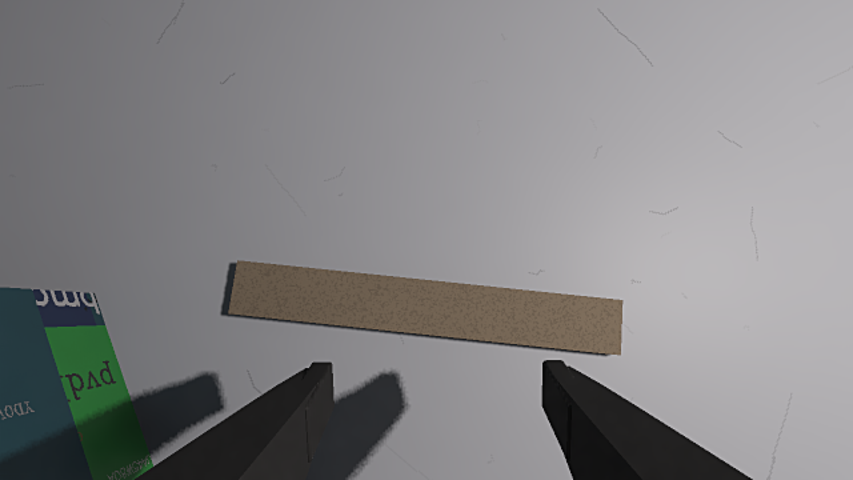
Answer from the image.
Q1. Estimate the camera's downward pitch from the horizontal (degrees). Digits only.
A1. 81

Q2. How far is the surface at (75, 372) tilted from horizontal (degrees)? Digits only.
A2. 90

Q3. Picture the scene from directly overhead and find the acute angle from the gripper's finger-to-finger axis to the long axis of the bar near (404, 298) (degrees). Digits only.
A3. 6

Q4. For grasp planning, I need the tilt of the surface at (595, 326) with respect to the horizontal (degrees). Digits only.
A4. 0

